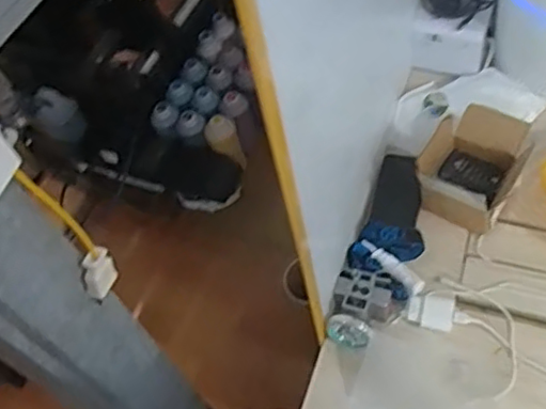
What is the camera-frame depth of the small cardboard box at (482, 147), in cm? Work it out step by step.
Opposite edges: (497, 111), (442, 219)
True size across the view ≈ 16.6 cm
Size in pixels = √((497 − 442)² + (219 − 111)²) = 121 px
Focal length ≈ 660 px
Distance from the camera = focal length × true size / size in pixels = 660 × 16.6 / 121 = 90.5 cm
